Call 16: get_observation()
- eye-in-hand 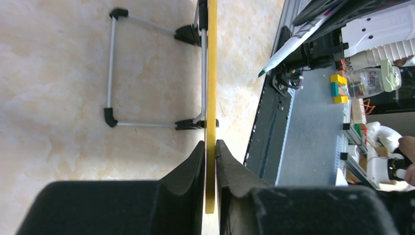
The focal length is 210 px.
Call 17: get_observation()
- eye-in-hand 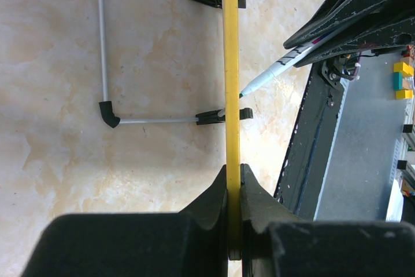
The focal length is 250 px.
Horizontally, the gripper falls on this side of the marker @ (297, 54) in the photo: left
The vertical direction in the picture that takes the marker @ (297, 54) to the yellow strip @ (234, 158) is down.
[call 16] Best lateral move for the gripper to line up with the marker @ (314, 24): right.
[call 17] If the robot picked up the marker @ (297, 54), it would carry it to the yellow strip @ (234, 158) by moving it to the left in the frame.
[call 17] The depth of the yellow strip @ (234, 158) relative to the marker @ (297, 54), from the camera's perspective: closer.
